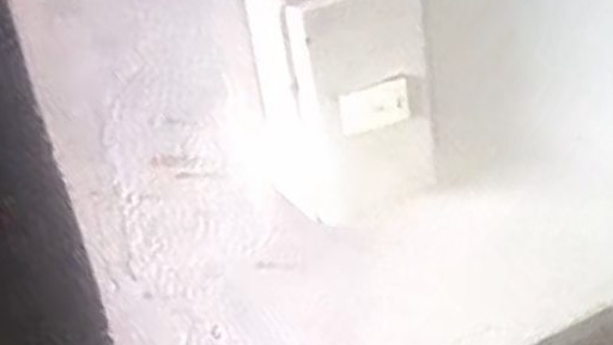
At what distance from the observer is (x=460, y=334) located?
2.060 feet

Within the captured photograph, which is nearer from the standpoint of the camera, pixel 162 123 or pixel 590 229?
pixel 162 123

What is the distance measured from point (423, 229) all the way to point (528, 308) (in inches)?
5.40

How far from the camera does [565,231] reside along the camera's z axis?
0.639 m

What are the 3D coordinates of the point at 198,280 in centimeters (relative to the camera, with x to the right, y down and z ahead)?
(-5.9, 5.9, 51.3)

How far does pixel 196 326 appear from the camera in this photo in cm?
52.8

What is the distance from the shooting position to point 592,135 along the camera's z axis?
0.613 metres

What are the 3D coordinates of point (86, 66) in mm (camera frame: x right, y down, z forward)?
(-99, -48, 430)

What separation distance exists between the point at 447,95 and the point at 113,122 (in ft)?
0.635

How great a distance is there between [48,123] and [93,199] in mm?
50

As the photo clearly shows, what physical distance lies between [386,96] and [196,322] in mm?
176

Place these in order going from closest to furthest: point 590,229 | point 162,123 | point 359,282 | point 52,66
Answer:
point 52,66
point 162,123
point 359,282
point 590,229

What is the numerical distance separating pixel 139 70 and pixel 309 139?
90 millimetres

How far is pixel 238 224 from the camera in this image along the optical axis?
0.506 meters

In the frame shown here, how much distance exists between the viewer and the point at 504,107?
555 mm

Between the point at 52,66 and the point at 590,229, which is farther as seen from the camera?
the point at 590,229

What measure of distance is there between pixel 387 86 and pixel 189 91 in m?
0.099

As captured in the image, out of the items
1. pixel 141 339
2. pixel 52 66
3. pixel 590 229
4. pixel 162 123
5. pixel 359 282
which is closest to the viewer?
pixel 52 66

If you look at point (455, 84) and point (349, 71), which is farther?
point (455, 84)

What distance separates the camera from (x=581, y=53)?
22.72 inches

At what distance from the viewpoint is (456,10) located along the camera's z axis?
1.652ft

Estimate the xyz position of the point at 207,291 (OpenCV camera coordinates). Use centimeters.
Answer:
(-5.4, 6.6, 52.0)

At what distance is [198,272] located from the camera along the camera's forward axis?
51.1 centimetres
